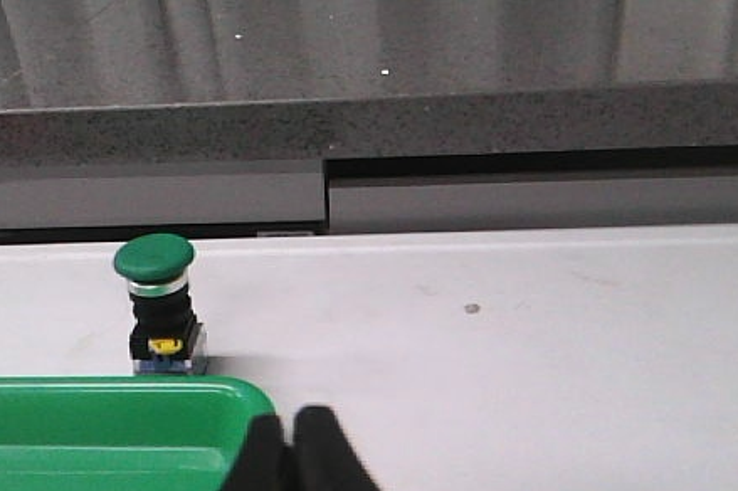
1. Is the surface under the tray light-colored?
Yes, it's whitish.
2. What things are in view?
A push button with a mushroom-shaped cap, part of a plastic tray, dark gripper tips, a pale work surface and a grey speckled countertop.
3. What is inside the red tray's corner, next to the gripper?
The tray is green, not red, and no objects can be seen in the visible part of it.
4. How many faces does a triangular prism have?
Five faces.
5. How far away is the green button at column 160, row 301 from the hand's fingertips? Use cm.
About 27.6 centimetres.
